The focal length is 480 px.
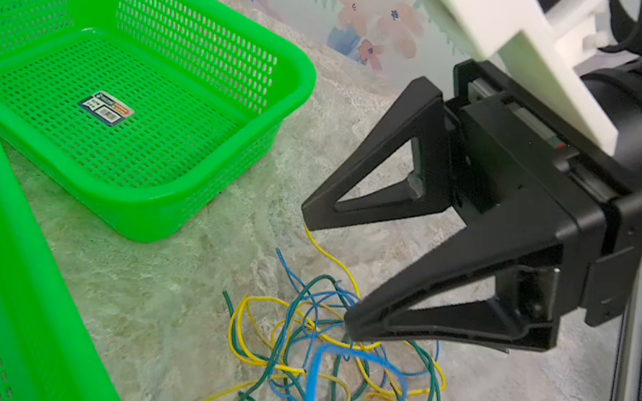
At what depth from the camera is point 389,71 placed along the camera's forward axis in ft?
2.386

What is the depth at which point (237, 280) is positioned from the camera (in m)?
0.423

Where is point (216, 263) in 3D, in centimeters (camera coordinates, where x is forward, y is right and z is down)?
(43.0, -9.2, 5.0)

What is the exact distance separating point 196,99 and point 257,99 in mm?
77

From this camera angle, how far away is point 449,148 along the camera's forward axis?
221 millimetres

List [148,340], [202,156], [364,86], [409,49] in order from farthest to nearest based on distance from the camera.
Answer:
1. [409,49]
2. [364,86]
3. [202,156]
4. [148,340]

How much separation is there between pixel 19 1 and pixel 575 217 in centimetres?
60.7

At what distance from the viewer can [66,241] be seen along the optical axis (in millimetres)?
415

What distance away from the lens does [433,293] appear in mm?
169

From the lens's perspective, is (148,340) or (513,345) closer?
(513,345)

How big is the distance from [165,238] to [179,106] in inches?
7.04

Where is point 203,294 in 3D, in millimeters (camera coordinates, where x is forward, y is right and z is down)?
(409, -98, 72)

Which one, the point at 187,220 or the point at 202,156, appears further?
the point at 202,156

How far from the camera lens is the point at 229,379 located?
37.1cm

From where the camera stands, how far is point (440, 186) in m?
0.231

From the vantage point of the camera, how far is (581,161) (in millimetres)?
167

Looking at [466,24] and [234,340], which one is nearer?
[466,24]

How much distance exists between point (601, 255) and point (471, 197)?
69 mm

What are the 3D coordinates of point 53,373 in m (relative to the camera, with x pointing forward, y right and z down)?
(0.294, -0.159, 0.095)

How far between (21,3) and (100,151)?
207mm

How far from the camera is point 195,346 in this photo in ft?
1.251

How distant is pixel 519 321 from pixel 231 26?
438 millimetres

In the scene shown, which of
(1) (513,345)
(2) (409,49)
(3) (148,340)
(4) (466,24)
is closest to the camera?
(4) (466,24)
